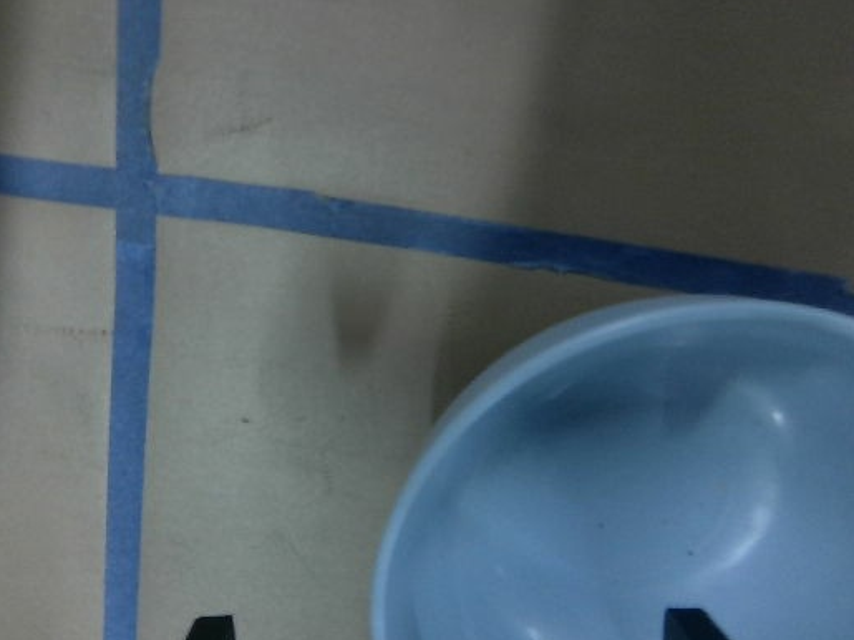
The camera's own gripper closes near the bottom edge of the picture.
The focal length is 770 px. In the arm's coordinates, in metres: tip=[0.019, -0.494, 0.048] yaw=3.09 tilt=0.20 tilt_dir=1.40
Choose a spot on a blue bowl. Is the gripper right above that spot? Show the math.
Blue bowl: pixel (670, 451)
Spot straight below the gripper: (440, 561)
Error right in the image: about 0.060 m
Error up in the image: about 0.018 m
Image right, in the arm's axes = (cos(yaw), sin(yaw)) = (cos(3.09), sin(3.09)) = (-0.999, 0.052)
Image up, in the arm's axes = (-sin(yaw), cos(yaw)) = (-0.052, -0.999)
Move = error right * image right + error up * image up = 0.060 * (-0.999, 0.052) + 0.018 * (-0.052, -0.999) = (-0.061, -0.015) m
Goal = tip + move = (0.019, -0.494) + (-0.061, -0.015) = (-0.042, -0.509) m
Distance to move = sqrt((-0.061)^2 + (-0.015)^2) = 0.063 m
Lined up (within 0.02 m)? 0.063 >= 0.02, so no
